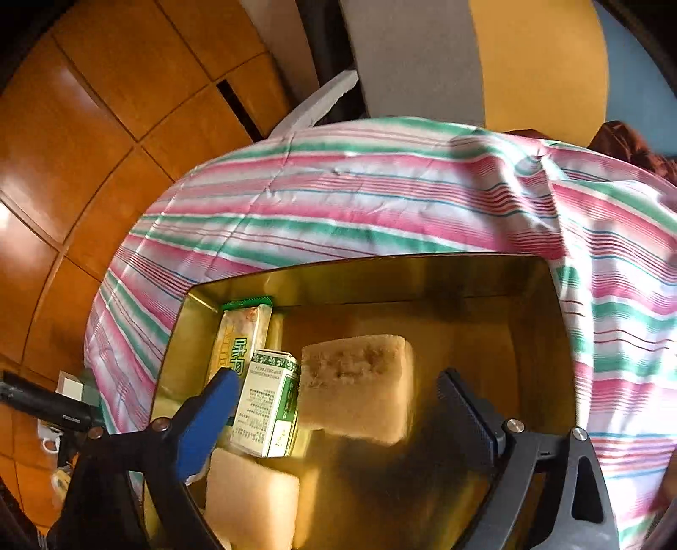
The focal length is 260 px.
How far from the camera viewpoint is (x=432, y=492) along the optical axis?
0.112 metres

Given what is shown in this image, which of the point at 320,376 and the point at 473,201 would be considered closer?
the point at 320,376

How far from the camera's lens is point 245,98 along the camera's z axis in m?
0.740

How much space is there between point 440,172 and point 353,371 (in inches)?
8.13

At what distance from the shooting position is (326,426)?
0.126 metres

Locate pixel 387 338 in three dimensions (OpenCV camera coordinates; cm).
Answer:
(2.6, 2.2, 13.3)

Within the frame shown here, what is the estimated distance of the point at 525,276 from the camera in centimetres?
12.8

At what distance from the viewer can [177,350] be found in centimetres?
17.7

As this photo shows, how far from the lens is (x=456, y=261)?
5.27 inches

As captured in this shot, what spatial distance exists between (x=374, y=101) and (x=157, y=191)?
73.8 cm

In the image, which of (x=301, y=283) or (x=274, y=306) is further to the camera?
(x=274, y=306)

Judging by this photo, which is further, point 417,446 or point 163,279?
point 163,279

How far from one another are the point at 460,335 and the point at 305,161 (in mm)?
279

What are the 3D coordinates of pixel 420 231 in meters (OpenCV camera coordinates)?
(0.067, -0.052, 0.198)

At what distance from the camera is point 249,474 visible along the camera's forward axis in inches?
4.56

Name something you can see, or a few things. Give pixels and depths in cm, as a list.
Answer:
- gold tray (424, 271): 14.7 cm
- carton (266, 406): 14.1 cm

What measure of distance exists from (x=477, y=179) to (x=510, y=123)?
573mm

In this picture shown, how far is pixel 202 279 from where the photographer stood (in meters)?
0.278
